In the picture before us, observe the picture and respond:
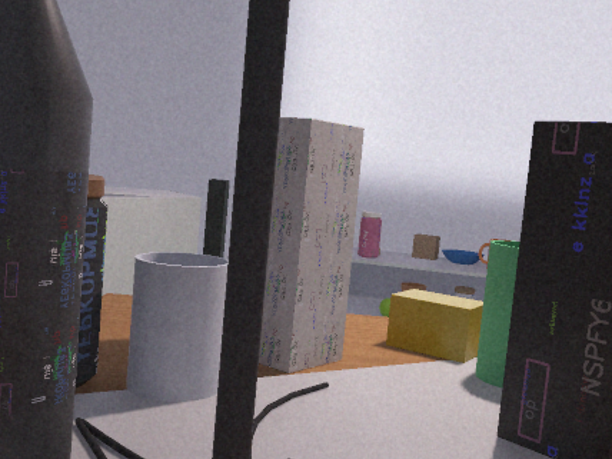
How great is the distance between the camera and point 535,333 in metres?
0.427

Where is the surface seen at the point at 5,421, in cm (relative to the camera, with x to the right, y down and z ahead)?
(-13.4, 8.5, 32.0)

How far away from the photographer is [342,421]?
456 millimetres

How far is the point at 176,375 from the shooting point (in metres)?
0.467

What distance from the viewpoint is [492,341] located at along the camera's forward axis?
1.850 feet

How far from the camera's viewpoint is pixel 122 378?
1.675ft

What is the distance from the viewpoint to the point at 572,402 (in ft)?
1.339

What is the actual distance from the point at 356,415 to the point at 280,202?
0.585 feet

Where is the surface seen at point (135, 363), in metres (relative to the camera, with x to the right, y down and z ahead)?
(-0.114, 0.090, 0.476)

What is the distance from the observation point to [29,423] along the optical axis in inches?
12.87

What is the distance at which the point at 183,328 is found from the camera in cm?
46.5

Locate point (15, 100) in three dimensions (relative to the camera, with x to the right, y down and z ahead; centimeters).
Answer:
(-12.3, -5.5, 30.6)

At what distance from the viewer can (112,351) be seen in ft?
1.893

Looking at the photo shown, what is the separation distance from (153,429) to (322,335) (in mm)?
192
